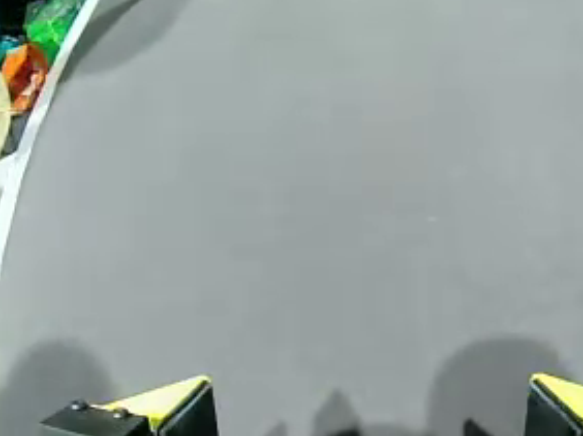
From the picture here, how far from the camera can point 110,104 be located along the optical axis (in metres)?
0.375

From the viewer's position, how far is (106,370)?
243 millimetres

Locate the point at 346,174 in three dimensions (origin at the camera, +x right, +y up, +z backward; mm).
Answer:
(33, 26, -261)

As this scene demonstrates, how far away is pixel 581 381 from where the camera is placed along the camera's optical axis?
0.542 ft

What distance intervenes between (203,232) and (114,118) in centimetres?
16.7

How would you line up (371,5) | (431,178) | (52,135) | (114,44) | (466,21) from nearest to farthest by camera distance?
1. (431,178)
2. (466,21)
3. (371,5)
4. (52,135)
5. (114,44)

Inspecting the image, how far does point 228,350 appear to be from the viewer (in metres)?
0.228

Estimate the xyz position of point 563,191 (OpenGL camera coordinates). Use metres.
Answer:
(0.154, 0.016, -0.216)

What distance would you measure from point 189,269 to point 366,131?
14.0cm

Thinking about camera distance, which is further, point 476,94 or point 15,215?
point 15,215

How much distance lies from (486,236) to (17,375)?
33.1 centimetres

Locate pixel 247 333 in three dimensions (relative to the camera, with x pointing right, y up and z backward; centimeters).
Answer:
(-2.5, -6.1, -23.0)

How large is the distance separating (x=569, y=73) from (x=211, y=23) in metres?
0.319

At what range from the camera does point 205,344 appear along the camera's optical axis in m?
0.233

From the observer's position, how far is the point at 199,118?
12.76 inches

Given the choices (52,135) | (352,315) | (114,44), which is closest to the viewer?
(352,315)

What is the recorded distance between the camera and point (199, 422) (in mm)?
98

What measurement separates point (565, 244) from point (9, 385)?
15.05 inches

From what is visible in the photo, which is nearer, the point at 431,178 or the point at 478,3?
the point at 431,178

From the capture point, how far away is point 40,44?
1589mm

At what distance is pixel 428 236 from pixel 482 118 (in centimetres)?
9.2

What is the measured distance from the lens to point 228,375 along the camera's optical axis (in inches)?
8.70

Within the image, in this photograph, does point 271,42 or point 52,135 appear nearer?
point 271,42
